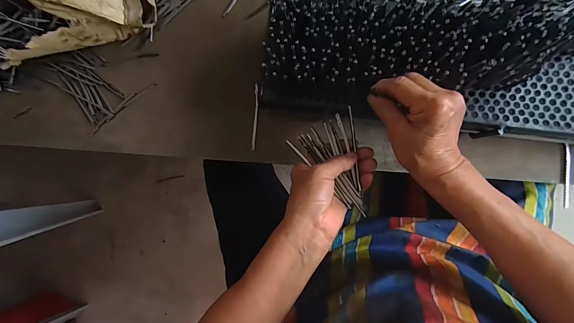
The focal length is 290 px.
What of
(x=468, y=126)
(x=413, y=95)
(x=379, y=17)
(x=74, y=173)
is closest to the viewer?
(x=413, y=95)

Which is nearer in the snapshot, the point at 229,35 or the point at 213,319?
the point at 213,319

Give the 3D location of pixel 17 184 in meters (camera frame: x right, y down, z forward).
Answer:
(-1.029, 0.086, 1.122)

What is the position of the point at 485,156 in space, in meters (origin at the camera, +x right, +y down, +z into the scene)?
(0.293, -0.008, 0.433)

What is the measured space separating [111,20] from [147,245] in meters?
0.791

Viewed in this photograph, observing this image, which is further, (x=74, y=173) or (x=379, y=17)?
(x=74, y=173)

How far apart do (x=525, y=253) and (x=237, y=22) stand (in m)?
0.477

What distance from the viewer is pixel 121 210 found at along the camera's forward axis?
1052 millimetres

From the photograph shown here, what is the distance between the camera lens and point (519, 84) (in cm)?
35.5

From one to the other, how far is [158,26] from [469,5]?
1.462ft

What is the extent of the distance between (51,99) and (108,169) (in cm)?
59.1

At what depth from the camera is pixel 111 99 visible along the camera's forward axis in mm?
492

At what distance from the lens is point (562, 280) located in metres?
0.247

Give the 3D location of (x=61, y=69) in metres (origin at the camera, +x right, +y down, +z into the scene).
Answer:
(-0.382, -0.155, 0.498)

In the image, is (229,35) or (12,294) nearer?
(229,35)

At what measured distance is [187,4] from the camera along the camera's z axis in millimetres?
483

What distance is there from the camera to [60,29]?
1.468 feet

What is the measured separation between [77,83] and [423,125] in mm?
541

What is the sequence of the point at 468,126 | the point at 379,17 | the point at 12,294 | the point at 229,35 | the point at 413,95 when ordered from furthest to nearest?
the point at 12,294 → the point at 229,35 → the point at 468,126 → the point at 379,17 → the point at 413,95

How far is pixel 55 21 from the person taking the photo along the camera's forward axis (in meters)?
0.442

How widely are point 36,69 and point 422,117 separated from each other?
614mm

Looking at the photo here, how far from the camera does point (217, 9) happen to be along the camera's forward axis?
47.9cm

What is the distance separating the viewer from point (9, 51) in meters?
0.452
